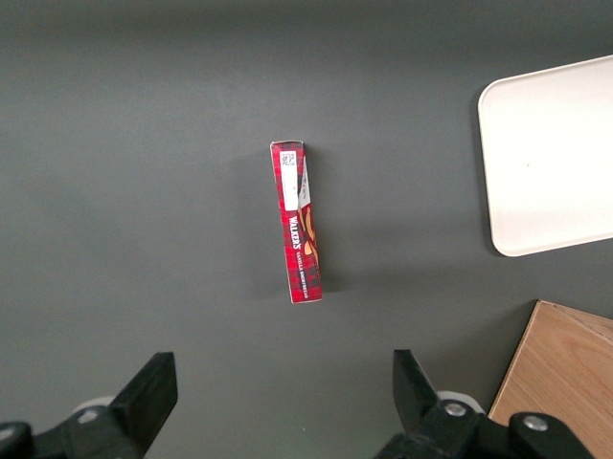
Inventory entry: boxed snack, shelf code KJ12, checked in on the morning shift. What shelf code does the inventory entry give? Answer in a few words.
KJ12
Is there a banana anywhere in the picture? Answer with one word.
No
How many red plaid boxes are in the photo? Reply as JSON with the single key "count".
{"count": 1}
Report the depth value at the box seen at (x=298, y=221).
about 47.2 cm
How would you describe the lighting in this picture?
Dim and soft, with faint shadows
